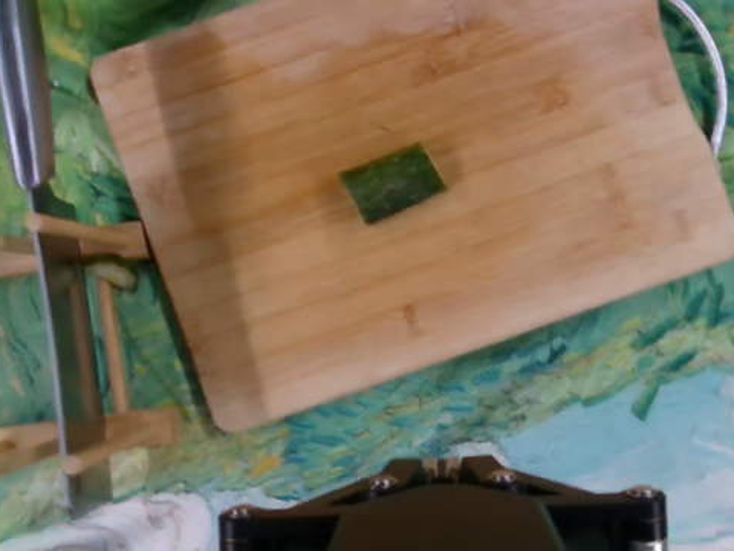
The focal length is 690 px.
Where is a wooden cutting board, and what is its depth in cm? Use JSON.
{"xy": [257, 101], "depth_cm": 41.4}
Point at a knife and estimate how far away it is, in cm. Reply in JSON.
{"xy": [84, 412], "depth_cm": 37.4}
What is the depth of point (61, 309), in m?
0.359
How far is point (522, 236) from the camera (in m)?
0.418
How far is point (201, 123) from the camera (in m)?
0.413
